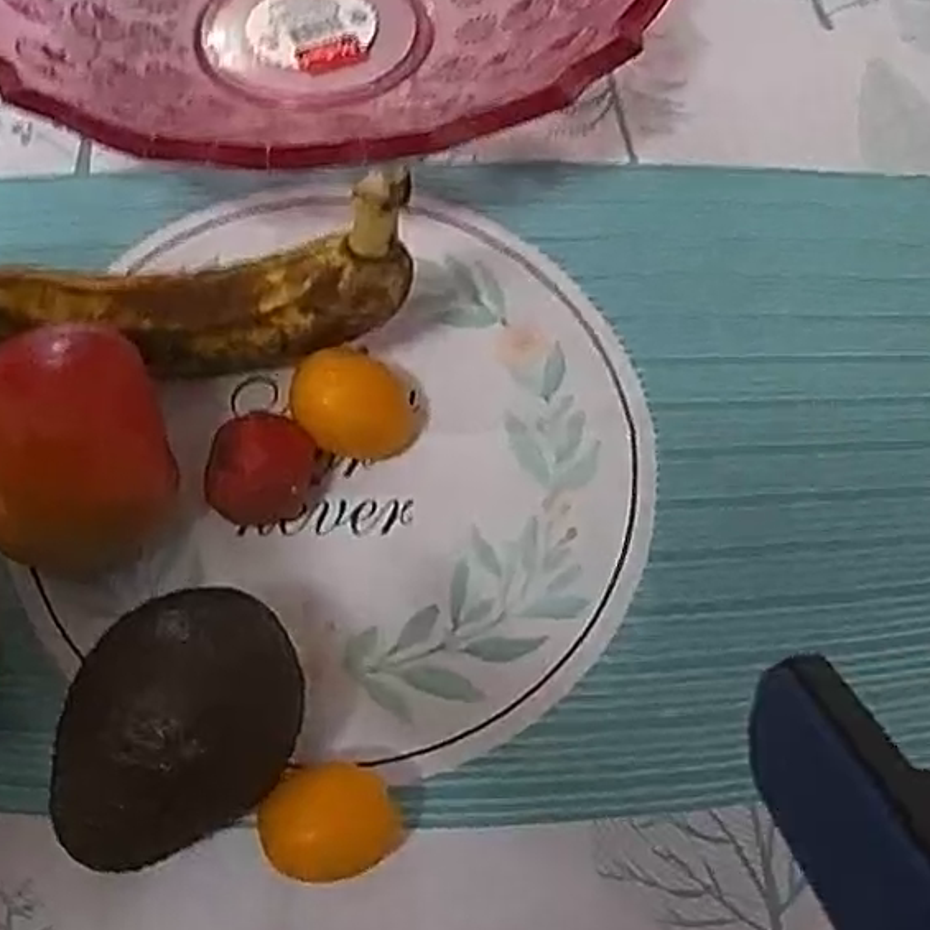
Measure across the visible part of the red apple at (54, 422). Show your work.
True size: about 6.9 cm
Edges: (29, 329), (96, 574)
Size in the image = sqrt((96 - 29)^2 + (574 - 329)^2) = 254 px
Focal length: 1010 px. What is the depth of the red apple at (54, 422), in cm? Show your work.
Distance from the camera = focal length * true size / size in the image = 1010 * 6.9 / 254 = 27.4 cm
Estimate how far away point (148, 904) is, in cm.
24.4
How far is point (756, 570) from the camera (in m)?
0.286
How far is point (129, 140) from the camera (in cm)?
28.3
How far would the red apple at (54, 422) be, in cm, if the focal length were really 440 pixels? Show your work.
Distance from the camera = focal length * true size / size in the image = 440 * 6.9 / 254 = 12.0 cm
